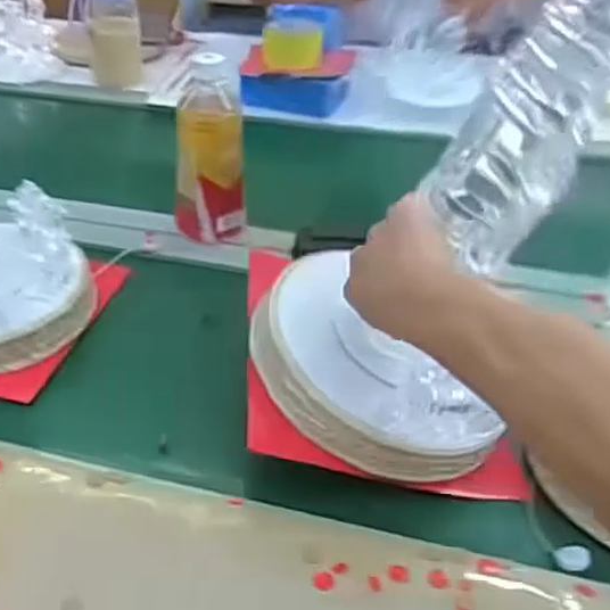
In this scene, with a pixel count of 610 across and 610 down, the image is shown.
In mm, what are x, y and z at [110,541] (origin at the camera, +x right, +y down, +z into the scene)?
(-137, 166, 512)

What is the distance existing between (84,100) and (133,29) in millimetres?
130

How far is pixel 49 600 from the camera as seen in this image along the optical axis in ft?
1.519

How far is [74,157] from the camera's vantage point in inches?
52.33

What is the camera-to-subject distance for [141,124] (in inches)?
53.56

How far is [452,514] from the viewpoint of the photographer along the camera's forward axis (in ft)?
1.933

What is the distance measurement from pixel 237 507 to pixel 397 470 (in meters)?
0.118

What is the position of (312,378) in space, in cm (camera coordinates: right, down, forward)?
(0.3, 5.6, 56.7)

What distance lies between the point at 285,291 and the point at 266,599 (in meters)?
0.230

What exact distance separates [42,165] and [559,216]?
84.1 centimetres

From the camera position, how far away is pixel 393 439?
1.790ft

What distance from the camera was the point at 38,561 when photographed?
0.488 metres

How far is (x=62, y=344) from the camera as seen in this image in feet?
2.249

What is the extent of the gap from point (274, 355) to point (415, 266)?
0.163 metres

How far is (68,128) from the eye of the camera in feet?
4.323

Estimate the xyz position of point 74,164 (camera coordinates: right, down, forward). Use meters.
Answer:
(-0.405, -0.240, 1.333)

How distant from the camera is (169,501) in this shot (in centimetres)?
54.3
